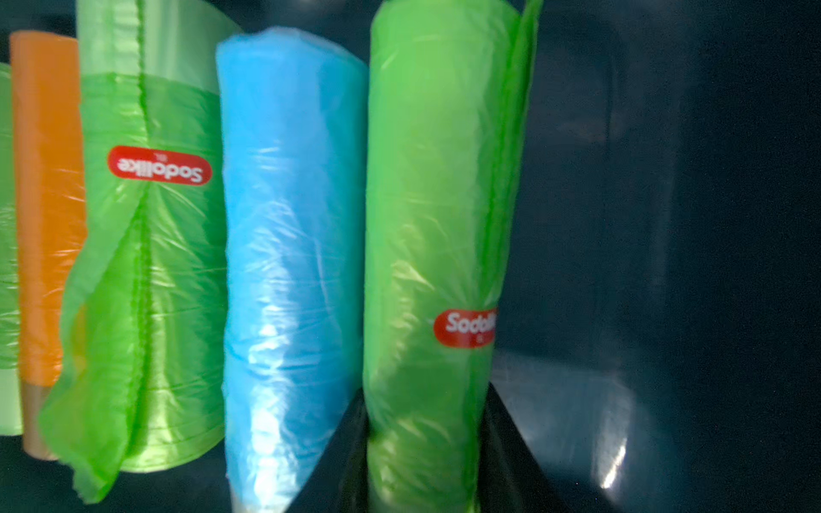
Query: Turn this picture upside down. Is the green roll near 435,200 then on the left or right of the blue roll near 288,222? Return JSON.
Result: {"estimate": "left"}
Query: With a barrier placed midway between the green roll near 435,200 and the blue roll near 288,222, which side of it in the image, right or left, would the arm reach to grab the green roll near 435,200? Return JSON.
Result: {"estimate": "right"}
